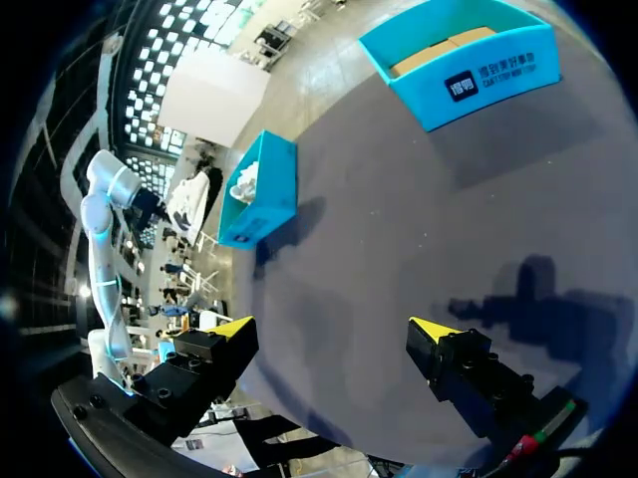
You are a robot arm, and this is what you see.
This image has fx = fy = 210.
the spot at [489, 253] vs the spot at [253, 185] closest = the spot at [489, 253]
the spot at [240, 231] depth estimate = 67cm
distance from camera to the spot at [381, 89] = 44cm
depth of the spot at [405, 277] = 34cm
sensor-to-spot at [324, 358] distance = 43cm
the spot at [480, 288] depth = 24cm
